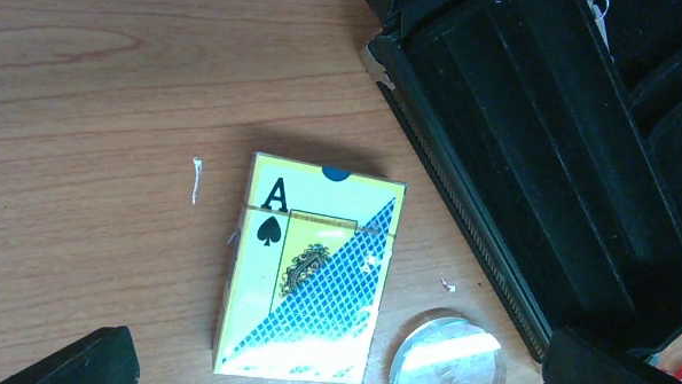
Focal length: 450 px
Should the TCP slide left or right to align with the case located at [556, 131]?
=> Right.
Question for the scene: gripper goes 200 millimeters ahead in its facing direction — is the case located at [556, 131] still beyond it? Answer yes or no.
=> No.
